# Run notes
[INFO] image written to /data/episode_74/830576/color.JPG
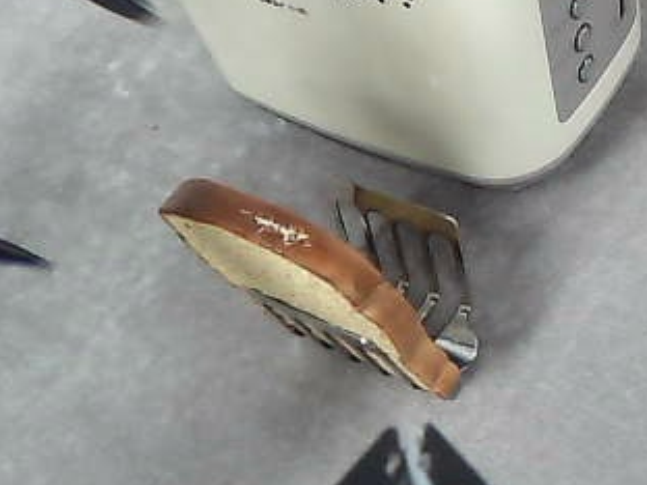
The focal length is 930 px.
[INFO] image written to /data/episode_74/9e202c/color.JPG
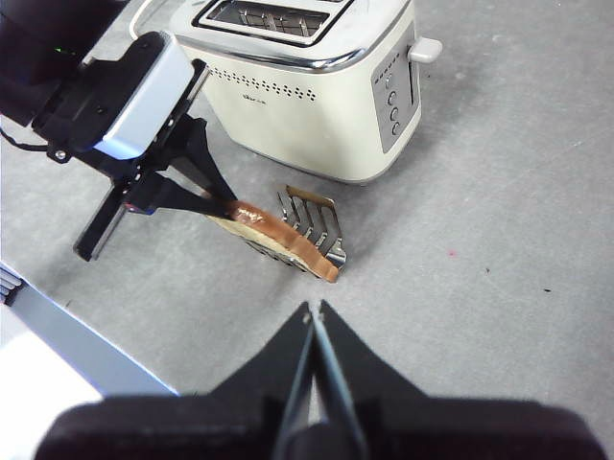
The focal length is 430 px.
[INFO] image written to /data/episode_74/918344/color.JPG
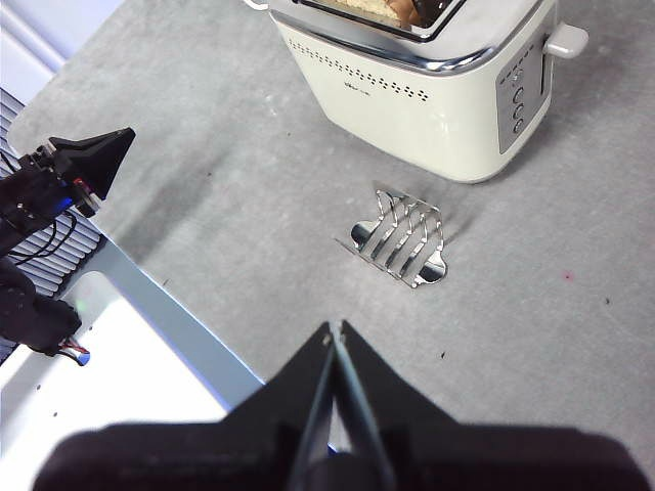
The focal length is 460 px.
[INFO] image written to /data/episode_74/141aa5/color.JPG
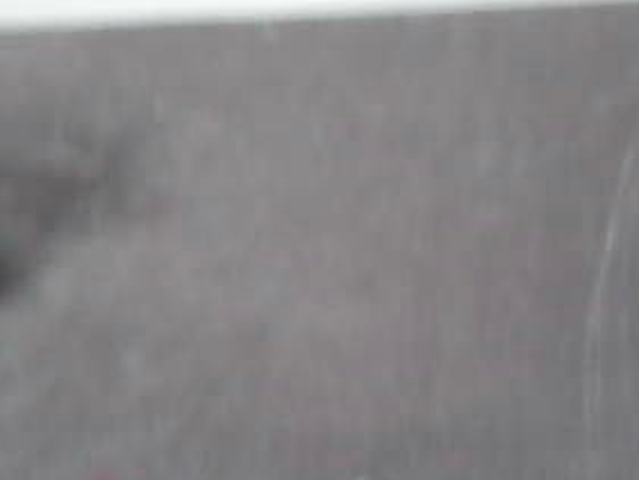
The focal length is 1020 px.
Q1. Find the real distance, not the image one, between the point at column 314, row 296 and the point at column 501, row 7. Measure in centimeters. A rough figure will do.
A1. ~39 centimeters

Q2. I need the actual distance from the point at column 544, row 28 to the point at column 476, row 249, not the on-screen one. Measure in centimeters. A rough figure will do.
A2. ~30 centimeters

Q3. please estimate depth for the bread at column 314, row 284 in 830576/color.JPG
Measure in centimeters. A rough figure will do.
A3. ~35 centimeters

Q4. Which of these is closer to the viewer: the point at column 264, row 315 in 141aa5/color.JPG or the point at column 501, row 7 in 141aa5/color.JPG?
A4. the point at column 264, row 315 in 141aa5/color.JPG

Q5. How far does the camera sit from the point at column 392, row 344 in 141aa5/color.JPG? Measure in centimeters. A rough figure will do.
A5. ~38 centimeters

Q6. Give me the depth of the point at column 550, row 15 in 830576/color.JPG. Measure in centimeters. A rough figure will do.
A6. ~41 centimeters

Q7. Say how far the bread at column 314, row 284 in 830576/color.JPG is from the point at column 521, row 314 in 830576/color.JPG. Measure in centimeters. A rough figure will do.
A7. ~15 centimeters

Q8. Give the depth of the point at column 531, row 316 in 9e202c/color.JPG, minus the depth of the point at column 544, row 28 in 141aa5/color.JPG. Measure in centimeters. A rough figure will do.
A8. -30 centimeters

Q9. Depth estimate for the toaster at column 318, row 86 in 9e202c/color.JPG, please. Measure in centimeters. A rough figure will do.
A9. ~38 centimeters

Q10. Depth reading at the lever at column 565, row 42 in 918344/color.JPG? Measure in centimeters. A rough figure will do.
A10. ~36 centimeters

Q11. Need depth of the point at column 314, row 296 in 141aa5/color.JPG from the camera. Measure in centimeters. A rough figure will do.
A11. ~41 centimeters

